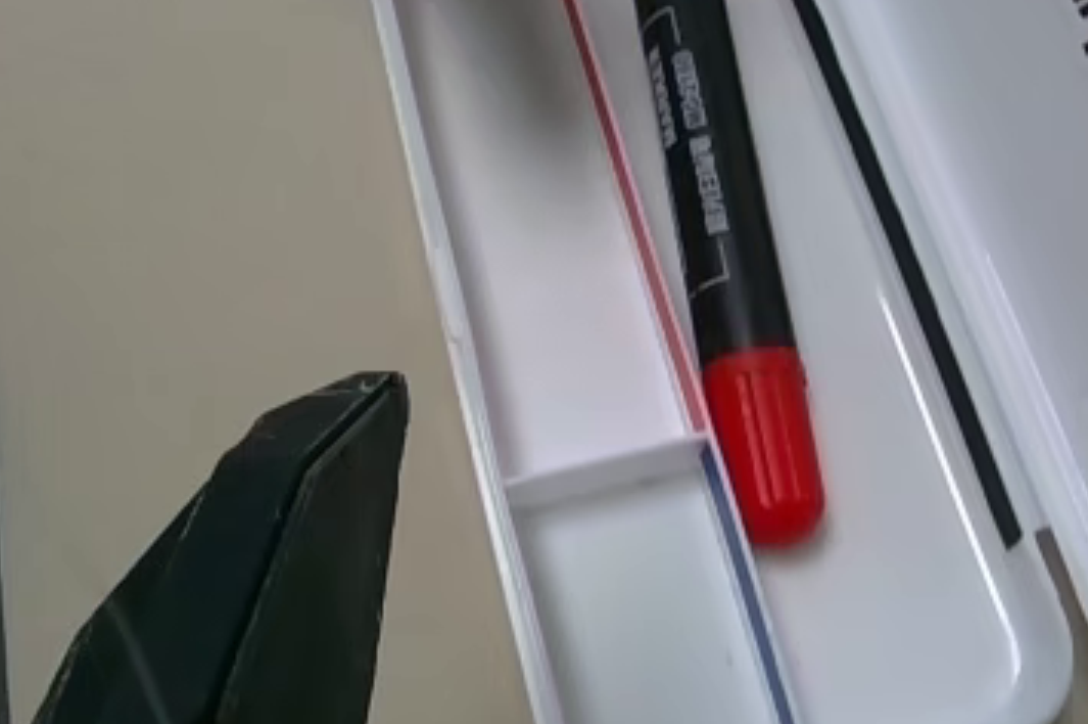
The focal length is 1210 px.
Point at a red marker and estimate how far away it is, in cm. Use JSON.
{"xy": [746, 345], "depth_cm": 21.3}
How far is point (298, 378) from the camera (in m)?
0.221
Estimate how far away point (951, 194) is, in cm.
22.6
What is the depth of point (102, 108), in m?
0.240
